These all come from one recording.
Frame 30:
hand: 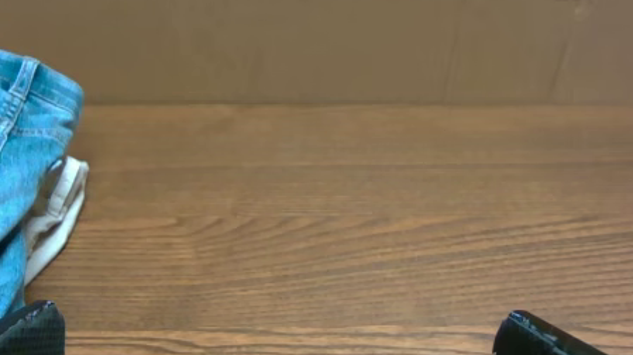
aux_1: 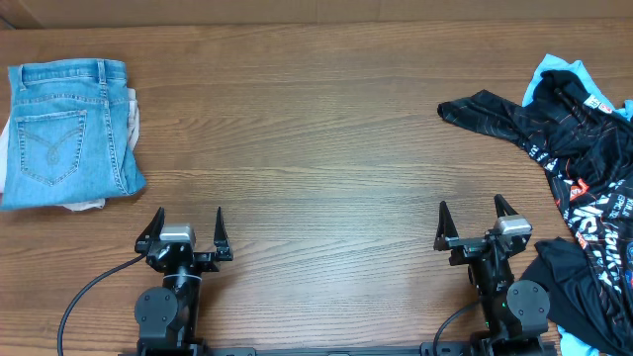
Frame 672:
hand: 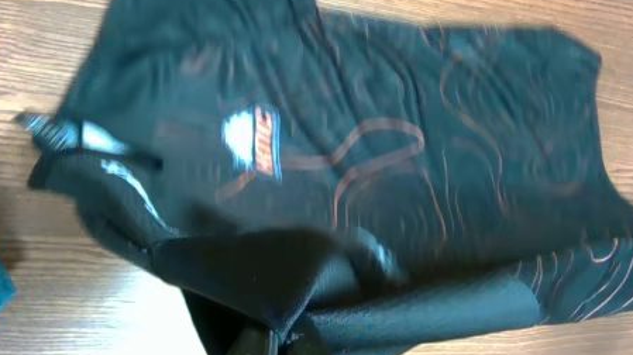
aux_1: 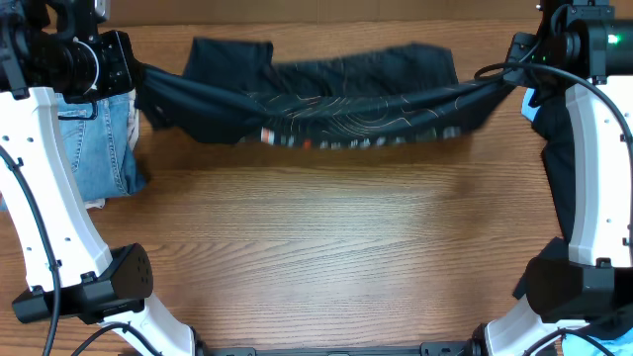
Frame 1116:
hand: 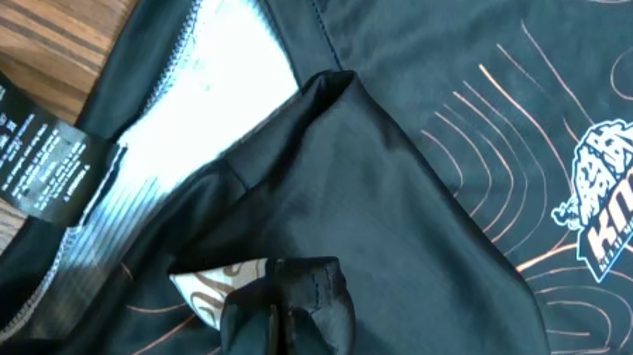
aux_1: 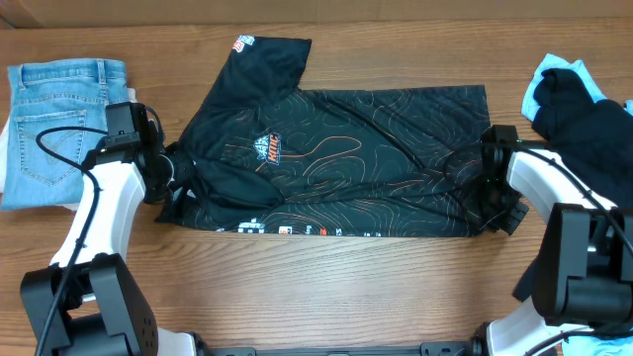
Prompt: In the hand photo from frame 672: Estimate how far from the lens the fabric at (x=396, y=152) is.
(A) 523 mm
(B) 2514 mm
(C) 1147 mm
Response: A

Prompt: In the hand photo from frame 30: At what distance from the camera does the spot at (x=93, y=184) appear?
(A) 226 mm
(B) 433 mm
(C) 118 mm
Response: B

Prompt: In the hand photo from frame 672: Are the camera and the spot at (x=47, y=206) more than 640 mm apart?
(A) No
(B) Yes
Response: A

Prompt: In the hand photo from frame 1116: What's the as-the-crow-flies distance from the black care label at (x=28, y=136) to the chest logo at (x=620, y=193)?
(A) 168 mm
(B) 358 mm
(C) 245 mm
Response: C

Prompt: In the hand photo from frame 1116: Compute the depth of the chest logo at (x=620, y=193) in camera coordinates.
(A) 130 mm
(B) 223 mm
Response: B

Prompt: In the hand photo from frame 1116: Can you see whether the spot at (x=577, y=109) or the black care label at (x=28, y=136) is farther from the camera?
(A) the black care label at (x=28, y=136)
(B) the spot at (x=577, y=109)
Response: B

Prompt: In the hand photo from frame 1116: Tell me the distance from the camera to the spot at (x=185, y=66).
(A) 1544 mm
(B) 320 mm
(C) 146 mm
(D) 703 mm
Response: C

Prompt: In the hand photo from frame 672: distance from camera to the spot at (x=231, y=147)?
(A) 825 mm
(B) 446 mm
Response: B

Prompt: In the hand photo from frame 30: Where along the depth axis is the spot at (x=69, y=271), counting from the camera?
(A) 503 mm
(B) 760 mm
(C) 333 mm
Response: C

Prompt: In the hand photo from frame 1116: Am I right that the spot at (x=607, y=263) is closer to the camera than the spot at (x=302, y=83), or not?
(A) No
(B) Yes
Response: A

